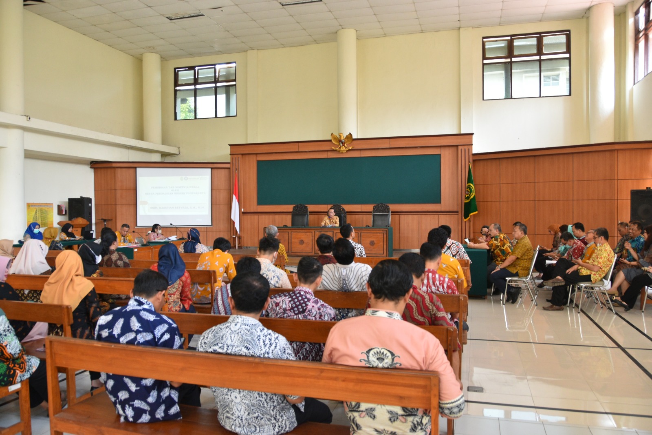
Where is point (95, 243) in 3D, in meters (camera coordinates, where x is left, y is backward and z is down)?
(2.16, -4.14, 0.24)

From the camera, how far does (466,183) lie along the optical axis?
32.4 feet

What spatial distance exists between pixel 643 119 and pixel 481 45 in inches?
164

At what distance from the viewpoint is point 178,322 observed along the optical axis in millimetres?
2574

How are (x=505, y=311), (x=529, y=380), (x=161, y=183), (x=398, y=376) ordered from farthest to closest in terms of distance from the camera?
(x=161, y=183) > (x=505, y=311) > (x=529, y=380) > (x=398, y=376)

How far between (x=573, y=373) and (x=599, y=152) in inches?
262

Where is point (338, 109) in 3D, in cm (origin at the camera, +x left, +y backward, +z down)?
(-35, -1197, -291)

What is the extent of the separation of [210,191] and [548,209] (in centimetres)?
828

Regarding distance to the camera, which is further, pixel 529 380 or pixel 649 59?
pixel 649 59

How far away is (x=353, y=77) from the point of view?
1191cm

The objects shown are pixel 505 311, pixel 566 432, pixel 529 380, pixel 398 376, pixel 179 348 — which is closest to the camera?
pixel 398 376

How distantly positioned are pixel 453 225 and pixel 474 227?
876 mm

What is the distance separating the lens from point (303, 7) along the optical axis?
10.7m

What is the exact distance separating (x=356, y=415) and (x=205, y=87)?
44.3ft

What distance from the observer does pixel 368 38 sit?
12242 millimetres

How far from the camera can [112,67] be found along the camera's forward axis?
1287cm

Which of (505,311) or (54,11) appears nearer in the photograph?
(505,311)

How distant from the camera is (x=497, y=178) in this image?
10180 mm

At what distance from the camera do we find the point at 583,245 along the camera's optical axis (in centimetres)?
591

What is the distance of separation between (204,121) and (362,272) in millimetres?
11527

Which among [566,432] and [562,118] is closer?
[566,432]

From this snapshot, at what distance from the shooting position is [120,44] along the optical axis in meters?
12.7

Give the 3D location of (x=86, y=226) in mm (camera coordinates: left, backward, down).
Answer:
(5965, -11023, 228)
